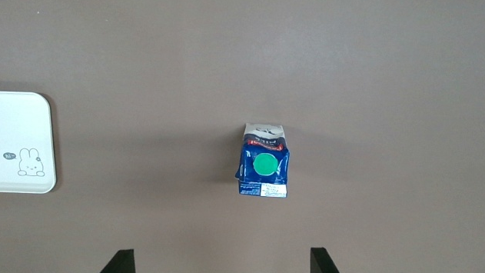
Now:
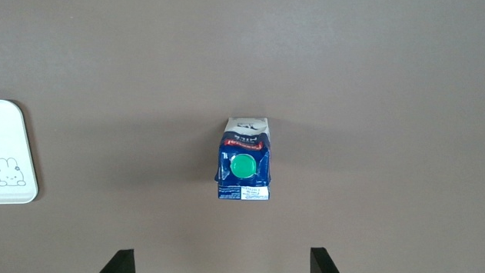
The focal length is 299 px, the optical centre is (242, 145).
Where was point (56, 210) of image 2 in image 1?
[71, 202]
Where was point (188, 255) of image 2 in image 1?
[196, 255]
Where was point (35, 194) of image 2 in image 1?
[53, 185]
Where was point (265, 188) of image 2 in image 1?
[284, 186]
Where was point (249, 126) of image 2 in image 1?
[267, 131]
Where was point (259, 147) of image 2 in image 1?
[279, 148]
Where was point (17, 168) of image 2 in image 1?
[38, 158]
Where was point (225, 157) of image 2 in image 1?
[248, 155]
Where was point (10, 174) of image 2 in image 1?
[30, 165]
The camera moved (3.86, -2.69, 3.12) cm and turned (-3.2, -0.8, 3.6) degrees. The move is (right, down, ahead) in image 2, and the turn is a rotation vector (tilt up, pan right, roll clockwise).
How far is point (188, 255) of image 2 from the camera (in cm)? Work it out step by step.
In image 1: (196, 255)
Lens distortion: small
With the camera's turn undone = (196, 255) rotated by (3.2, 0.8, -3.6) degrees = (207, 239)
Parallax in x = 207 - 188 = 19 px
Pixels from centre = 207 - 242 = -35 px
Depth = (focal length × move right - pixels from centre × move ahead) / parallax = (299 × 3.86 - (-35) × 3.12) / 19 = (1154.14 - (-109.2)) / 19 = 1263.34 / 19 = 66.5 cm
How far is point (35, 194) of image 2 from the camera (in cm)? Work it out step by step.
In image 1: (53, 185)
Lens distortion: small
With the camera's turn undone = (53, 185) rotated by (3.2, 0.8, -3.6) degrees = (62, 179)
Parallax in x = 62 - 35 = 27 px
Pixels from centre = 62 - 242 = -180 px
Depth = (focal length × move right - pixels from centre × move ahead) / parallax = (299 × 3.86 - (-180) × 3.12) / 27 = (1154.14 - (-561.6)) / 27 = 1715.74 / 27 = 63.5 cm
